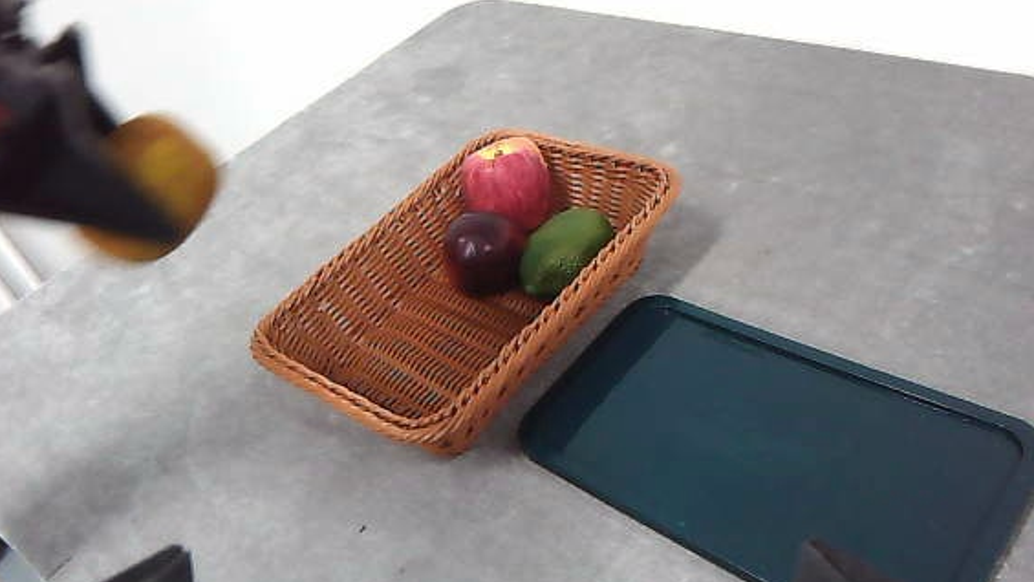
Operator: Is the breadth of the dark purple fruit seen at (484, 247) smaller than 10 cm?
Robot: yes
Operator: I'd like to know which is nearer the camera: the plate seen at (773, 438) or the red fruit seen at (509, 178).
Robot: the plate
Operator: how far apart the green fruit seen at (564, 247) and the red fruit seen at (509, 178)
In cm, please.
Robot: 9 cm
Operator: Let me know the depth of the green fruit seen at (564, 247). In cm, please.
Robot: 56 cm
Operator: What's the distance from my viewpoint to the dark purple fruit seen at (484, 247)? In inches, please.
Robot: 23 in
